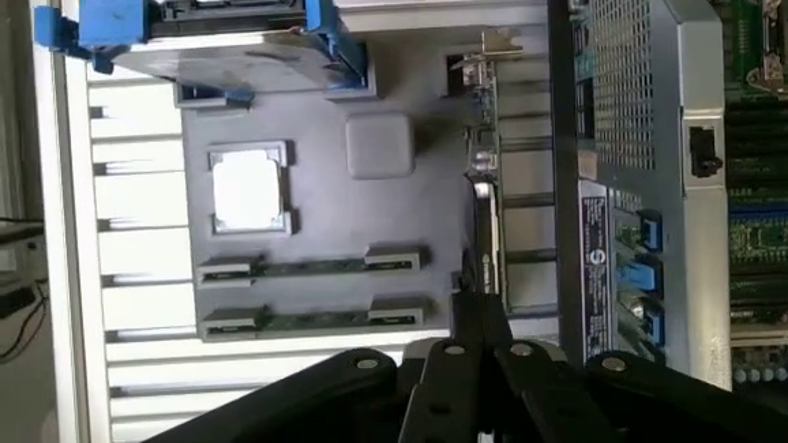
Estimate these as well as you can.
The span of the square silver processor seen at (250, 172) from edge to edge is 0.048 m.
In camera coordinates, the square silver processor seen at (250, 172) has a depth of 0.355 m.
